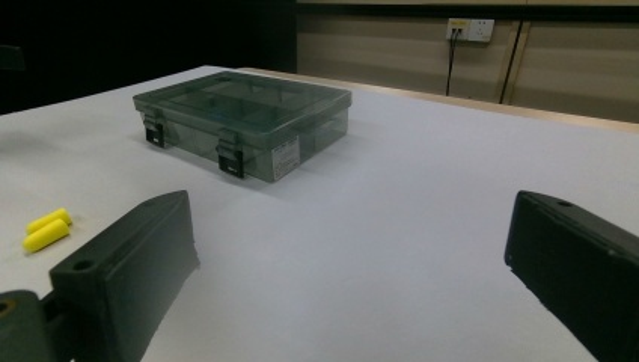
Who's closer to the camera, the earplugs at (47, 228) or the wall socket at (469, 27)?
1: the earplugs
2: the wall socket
1
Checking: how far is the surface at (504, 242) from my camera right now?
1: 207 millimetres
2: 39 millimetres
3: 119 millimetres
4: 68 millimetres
1
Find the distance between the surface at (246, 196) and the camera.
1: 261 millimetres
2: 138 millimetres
1
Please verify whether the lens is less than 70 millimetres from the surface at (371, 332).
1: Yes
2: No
2
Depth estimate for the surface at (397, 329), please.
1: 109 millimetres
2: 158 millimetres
2
